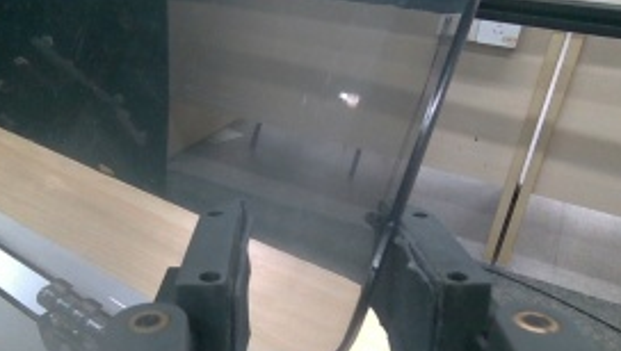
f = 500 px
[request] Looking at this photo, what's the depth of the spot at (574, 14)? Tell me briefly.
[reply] Depth: 770mm.
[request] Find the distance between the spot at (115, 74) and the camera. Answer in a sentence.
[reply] I'd say 166mm.
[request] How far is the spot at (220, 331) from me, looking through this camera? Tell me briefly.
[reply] 72mm or so.
